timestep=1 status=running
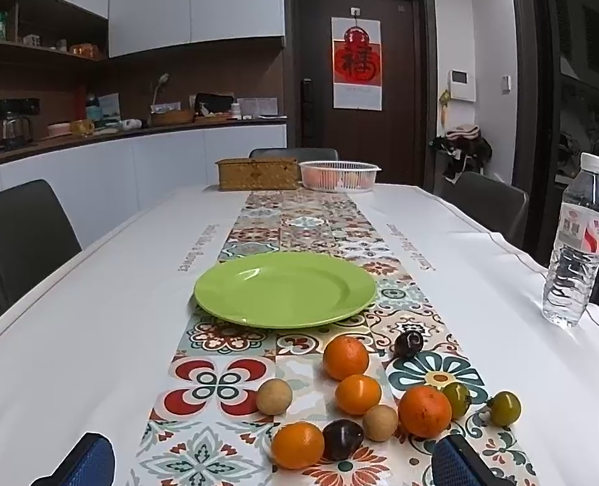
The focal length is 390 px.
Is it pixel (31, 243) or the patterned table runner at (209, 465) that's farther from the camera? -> Between the patterned table runner at (209, 465) and pixel (31, 243), the one that lies farther from the camera is pixel (31, 243).
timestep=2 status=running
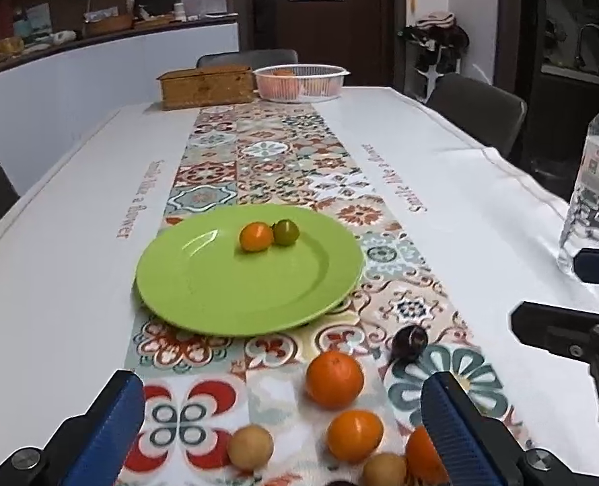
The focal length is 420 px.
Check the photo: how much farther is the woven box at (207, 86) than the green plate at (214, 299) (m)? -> The additional distance from the camera to the woven box at (207, 86), beyond the green plate at (214, 299), is 0.68 m.
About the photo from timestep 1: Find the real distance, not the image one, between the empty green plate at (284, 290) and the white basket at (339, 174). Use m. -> The empty green plate at (284, 290) and the white basket at (339, 174) are 0.79 m apart.
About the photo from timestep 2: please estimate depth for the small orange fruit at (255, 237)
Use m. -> From the lens, the small orange fruit at (255, 237) is about 0.42 m away.
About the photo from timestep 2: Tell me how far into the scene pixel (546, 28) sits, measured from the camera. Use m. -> The picture puts pixel (546, 28) at a depth of 1.81 m.
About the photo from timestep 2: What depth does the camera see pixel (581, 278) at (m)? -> The camera's distance to pixel (581, 278) comes out to 0.18 m.
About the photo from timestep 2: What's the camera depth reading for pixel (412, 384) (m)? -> The camera is separated from pixel (412, 384) by 0.29 m.
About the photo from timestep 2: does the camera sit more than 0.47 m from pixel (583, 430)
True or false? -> False
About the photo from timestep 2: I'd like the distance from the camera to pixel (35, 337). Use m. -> The z-distance from the camera to pixel (35, 337) is 0.33 m.
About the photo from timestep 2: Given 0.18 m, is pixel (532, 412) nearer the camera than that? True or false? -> False
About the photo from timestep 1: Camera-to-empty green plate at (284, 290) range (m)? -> The z-distance from the camera to the empty green plate at (284, 290) is 0.49 m.
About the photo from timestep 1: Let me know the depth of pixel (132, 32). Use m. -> Relative to the camera, pixel (132, 32) sits at a depth of 1.87 m.
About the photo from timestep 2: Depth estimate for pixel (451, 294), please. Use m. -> The camera's distance to pixel (451, 294) comes out to 0.37 m.
